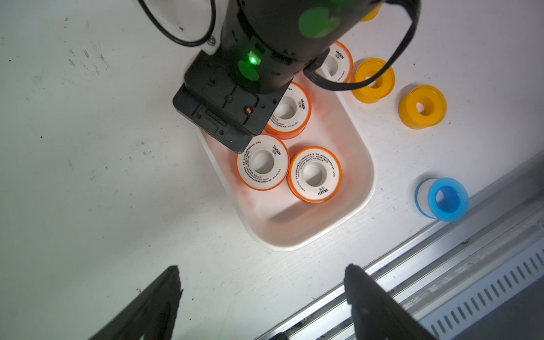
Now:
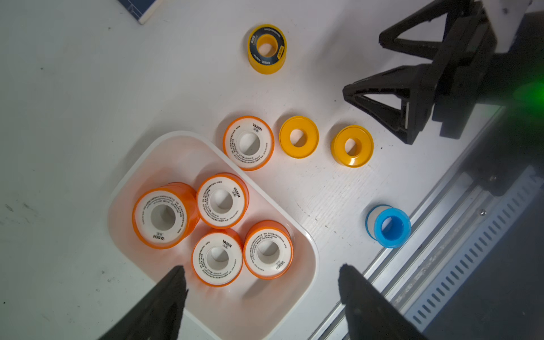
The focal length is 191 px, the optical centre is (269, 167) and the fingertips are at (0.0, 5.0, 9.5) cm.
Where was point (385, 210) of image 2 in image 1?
[443, 179]
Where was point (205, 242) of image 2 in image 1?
[256, 140]
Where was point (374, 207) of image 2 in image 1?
[429, 178]
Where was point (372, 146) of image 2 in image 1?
[444, 111]
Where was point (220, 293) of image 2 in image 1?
[251, 201]
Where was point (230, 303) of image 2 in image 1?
[257, 218]
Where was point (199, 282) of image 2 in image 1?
[236, 178]
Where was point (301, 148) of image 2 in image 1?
[374, 89]
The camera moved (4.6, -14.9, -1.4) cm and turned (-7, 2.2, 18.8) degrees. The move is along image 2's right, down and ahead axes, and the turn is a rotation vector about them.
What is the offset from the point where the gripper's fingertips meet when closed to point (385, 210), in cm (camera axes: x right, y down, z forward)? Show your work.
Same point in image 1: (443, 179)
Lens distortion: small
Without the rotation = (443, 179) rotated by (7, -2.2, -18.8) degrees = (424, 101)
Parallax in y = 101 - 210 = -109 px
Pixels from centre = 101 - 167 = -66 px
Depth = (focal length * move down - pixels from centre * move ahead) / parallax = (191 * (-14.9) - (-66) * (-1.4)) / (-109) = (-2845.9 - 92.4) / (-109) = -2938.3 / (-109) = 27.0 cm
Right of the camera ≈ 16.4 cm
Down from the camera ≈ 5.6 cm
From the fingertips = (right, down, depth) - fingertips = (16.4, 5.6, 27.0) - (0.0, 5.0, 9.5) = (16.4, 0.6, 17.5) cm
Between the fingers? no
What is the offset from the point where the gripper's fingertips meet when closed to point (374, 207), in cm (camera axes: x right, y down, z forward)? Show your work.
Same point in image 1: (429, 178)
Lens distortion: small
Without the rotation = (429, 178) rotated by (7, -2.2, -18.8) degrees = (411, 105)
Parallax in y = 105 - 207 = -102 px
Pixels from centre = 105 - 167 = -62 px
Depth = (focal length * move down - pixels from centre * move ahead) / parallax = (191 * (-14.9) - (-62) * (-1.4)) / (-102) = (-2845.9 - 86.8) / (-102) = -2932.7 / (-102) = 28.8 cm
Right of the camera ≈ 15.9 cm
Down from the camera ≈ 5.6 cm
From the fingertips = (right, down, depth) - fingertips = (15.9, 5.6, 28.8) - (0.0, 5.0, 9.5) = (15.9, 0.6, 19.3) cm
Between the fingers? no
